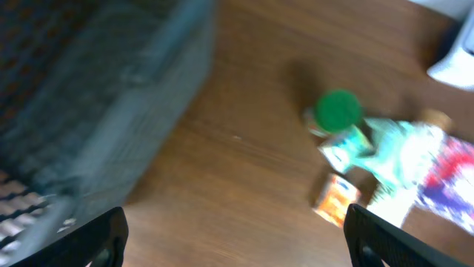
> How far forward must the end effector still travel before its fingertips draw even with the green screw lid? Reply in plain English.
Approximately 27.9 cm.
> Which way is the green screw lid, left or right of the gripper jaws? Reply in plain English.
The answer is right.
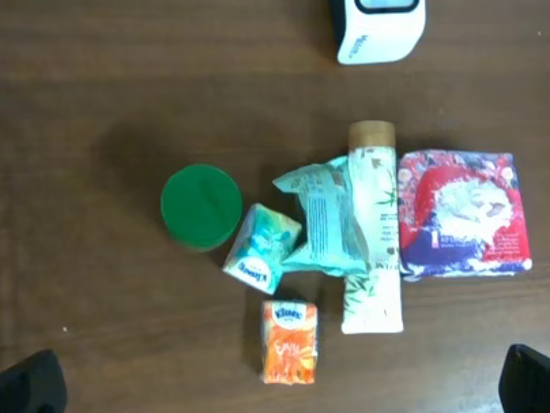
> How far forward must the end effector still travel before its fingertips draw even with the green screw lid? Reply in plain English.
Approximately 26.0 cm.
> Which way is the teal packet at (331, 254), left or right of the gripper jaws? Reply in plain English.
The answer is right.
